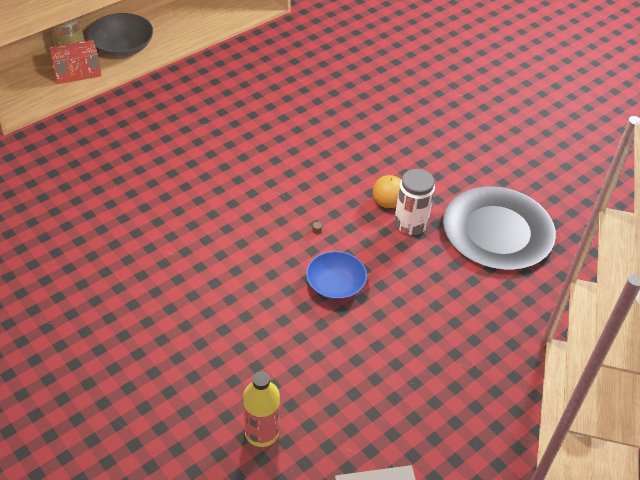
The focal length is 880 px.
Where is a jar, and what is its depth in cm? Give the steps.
Location: (414, 202)
Opposite edges: (408, 234), (420, 169)
Span in the image = √((420 − 408)² + (234 − 169)²) = 66 px
Physical span ≈ 15.4 cm
Distance from the camera = focal length × physical span ÷ span in the image = 880 × 15.4 ÷ 66 = 205.3 cm
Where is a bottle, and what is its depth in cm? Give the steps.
Location: (261, 410)
Opposite edges: (244, 409), (278, 409)
Span in the image = 278 − 244 = 34 px
Physical span ≈ 6.0 cm
Distance from the camera = focal length × physical span ÷ span in the image = 880 × 6.0 ÷ 34 = 155.3 cm
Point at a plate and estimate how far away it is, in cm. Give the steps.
Location: (499, 227)
Opposite edges: (444, 214), (554, 241)
Span in the image = √((554 − 444)² + (241 − 214)²) = 113 px
Physical span ≈ 25.7 cm
Distance from the camera = focal length × physical span ÷ span in the image = 880 × 25.7 ÷ 113 = 200.1 cm
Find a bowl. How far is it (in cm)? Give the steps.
Location: (336, 274)
Opposite edges: (306, 275), (366, 275)
Span in the image = 366 − 306 = 60 px
Physical span ≈ 12.9 cm
Distance from the camera = focal length × physical span ÷ span in the image = 880 × 12.9 ÷ 60 = 189.2 cm
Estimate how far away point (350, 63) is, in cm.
243.0
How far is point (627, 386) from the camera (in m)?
1.529
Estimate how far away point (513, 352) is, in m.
1.813
